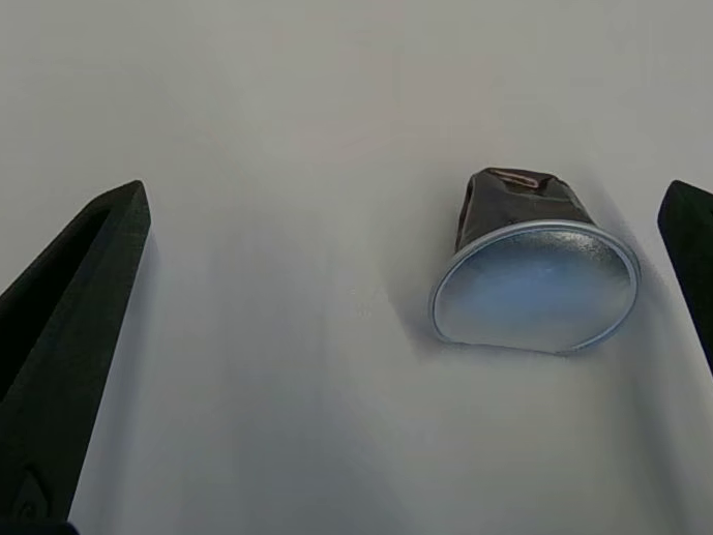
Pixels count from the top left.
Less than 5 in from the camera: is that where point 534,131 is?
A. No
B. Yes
A.
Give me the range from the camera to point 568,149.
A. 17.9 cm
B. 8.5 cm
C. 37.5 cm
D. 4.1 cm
A.
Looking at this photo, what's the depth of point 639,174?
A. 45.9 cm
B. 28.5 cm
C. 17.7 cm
C.
